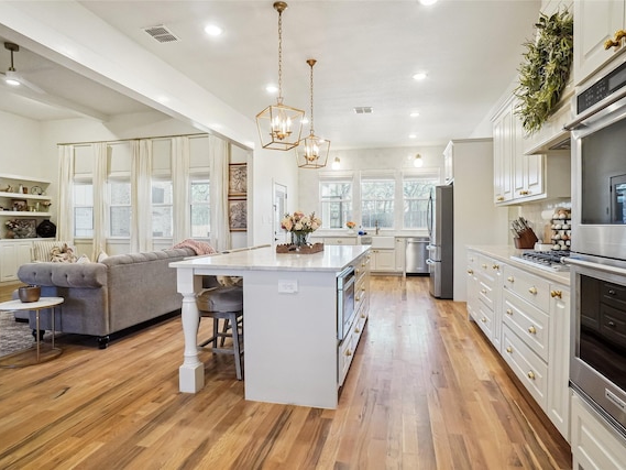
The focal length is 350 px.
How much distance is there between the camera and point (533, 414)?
214 cm

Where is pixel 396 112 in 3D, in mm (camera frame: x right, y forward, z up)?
(1397, 5798, 2040)

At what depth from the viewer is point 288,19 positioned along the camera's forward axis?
3133mm

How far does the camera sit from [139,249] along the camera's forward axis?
6971 millimetres

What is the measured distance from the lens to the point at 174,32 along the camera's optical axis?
3.36 m

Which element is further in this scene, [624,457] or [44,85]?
[44,85]

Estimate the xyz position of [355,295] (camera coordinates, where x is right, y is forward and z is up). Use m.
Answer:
(0.38, 3.08, -0.54)

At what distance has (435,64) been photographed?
13.2 ft

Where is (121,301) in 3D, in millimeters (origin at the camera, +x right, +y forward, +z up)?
(-1938, 3519, -668)

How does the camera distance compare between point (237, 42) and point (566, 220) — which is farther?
point (237, 42)

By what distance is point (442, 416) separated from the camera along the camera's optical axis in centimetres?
212

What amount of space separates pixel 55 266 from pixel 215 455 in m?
2.68

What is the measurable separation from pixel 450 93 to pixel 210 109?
343 centimetres

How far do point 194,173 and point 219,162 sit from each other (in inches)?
24.2

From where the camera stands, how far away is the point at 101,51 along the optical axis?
3.19 metres

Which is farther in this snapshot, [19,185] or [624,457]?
[19,185]

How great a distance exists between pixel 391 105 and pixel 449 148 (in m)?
1.13

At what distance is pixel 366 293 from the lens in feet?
13.2

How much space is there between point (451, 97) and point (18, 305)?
5.71 m

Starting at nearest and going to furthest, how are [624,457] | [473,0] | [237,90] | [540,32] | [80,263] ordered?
[624,457] < [540,32] < [473,0] < [80,263] < [237,90]

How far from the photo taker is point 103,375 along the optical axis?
2.74 meters

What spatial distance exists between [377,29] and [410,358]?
306 centimetres

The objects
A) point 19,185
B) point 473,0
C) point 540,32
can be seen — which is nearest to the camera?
point 540,32
